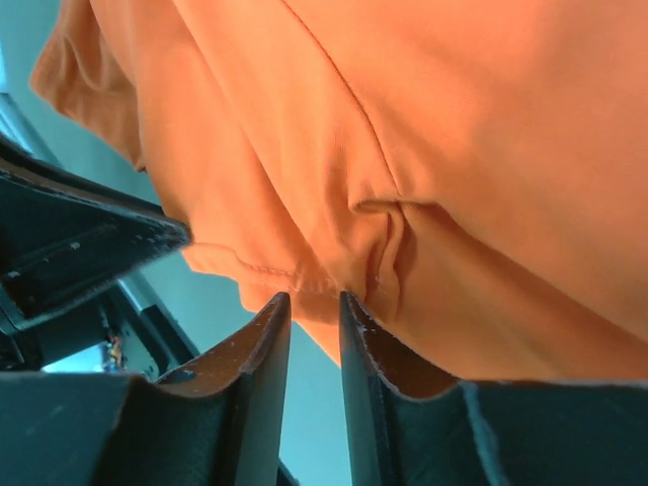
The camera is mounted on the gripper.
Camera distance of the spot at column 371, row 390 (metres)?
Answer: 0.069 metres
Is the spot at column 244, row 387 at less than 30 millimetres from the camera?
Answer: Nope
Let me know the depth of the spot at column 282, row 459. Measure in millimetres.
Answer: 237 millimetres
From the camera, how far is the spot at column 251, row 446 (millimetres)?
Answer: 69 millimetres
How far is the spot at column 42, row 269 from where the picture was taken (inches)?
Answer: 6.9 inches
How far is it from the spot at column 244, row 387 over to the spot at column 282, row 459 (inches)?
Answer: 7.9 inches
